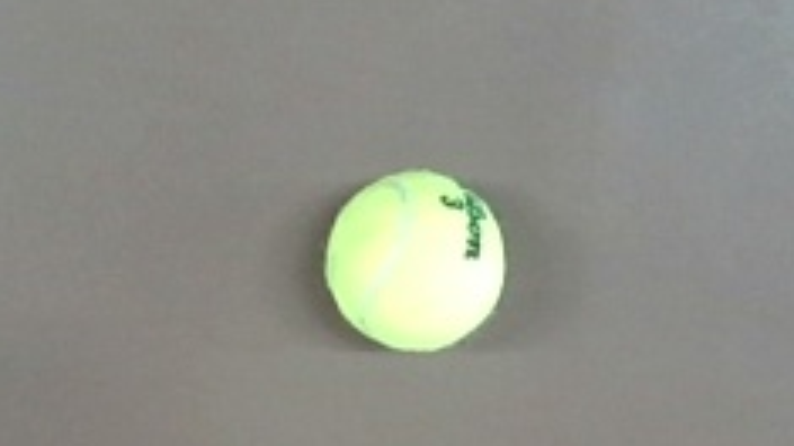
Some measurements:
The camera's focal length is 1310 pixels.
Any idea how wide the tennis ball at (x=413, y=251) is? 6.6 cm.
